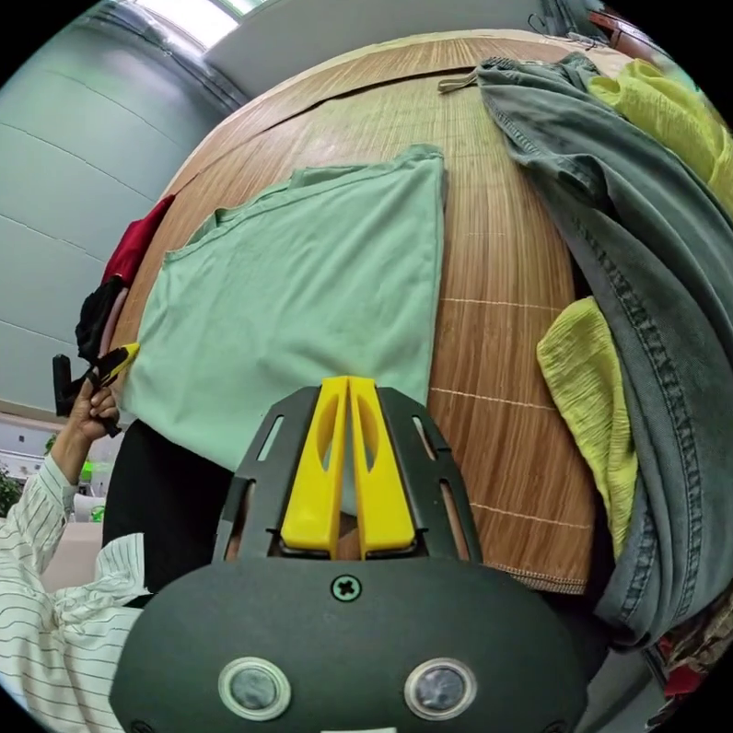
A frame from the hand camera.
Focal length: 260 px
estimated depth of pixel (152, 332): 414 millimetres
pixel (578, 313) range from camera: 137 millimetres
measured depth of pixel (221, 361): 282 millimetres
pixel (182, 405) camera range: 297 millimetres
which nearer pixel (150, 430) vs pixel (530, 460): pixel (530, 460)
depth reading for pixel (491, 564): 131 millimetres
est. distance pixel (221, 361) to pixel (150, 430): 320 millimetres
pixel (578, 313)–pixel (530, 460) distance: 104 millimetres
